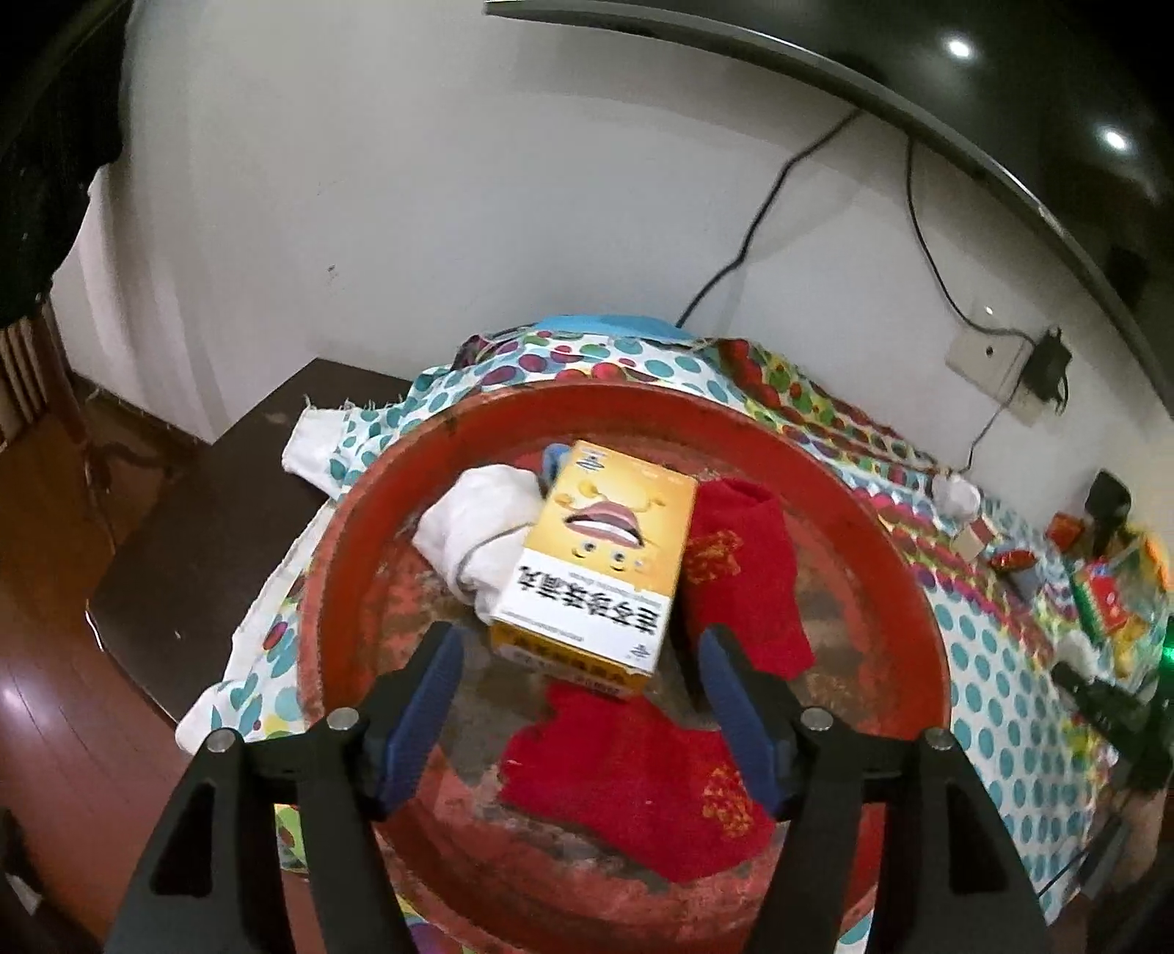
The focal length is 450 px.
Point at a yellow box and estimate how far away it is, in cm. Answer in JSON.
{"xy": [585, 604], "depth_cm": 13.3}
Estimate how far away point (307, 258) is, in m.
0.462
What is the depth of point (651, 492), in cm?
16.6
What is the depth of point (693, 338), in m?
0.371
